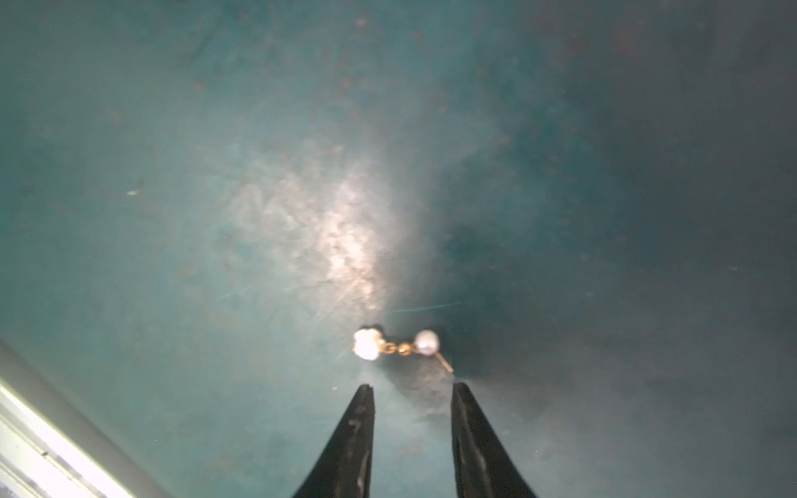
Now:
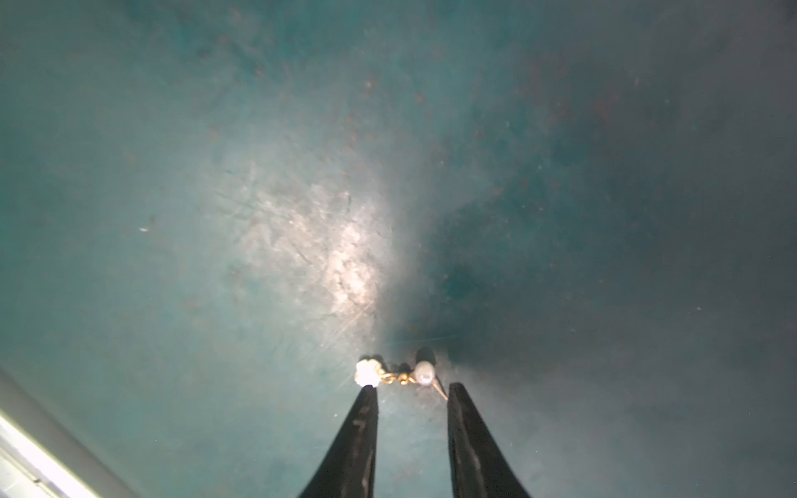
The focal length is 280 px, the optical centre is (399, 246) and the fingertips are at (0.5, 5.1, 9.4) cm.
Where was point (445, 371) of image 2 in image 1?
[449, 342]
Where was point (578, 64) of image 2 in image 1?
out of view
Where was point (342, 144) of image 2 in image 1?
[335, 93]
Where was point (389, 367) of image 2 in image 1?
[389, 336]
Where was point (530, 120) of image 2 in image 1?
[541, 57]
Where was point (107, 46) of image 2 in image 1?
out of view
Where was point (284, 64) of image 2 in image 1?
[270, 6]
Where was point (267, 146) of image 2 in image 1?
[255, 99]
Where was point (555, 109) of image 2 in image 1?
[570, 41]
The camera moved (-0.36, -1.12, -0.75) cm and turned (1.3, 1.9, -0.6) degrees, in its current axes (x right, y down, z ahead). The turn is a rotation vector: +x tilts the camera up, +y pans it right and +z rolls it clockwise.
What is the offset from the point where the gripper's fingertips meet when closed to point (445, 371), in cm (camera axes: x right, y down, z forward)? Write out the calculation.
In image 1: (449, 342)
Lens distortion: small, but non-square pixels can throw off triangulation
Depth ≈ 11.4 cm
Right of the camera ≈ 1.9 cm
Down from the camera ≈ 4.8 cm
Offset = (right, down, depth) - fingertips = (1.9, 4.8, 11.4) - (0.5, 5.1, 9.4) = (1.4, -0.3, 2.0) cm
Between the fingers? no
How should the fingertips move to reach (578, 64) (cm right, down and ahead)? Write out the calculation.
In image 1: out of view, so can't triangulate
Depth ≈ 8.9 cm
Right of the camera ≈ 5.7 cm
Down from the camera ≈ -5.4 cm
Offset = (right, down, depth) - fingertips = (5.7, -5.4, 8.9) - (0.5, 5.1, 9.4) = (5.2, -10.5, -0.5) cm
Between the fingers? no
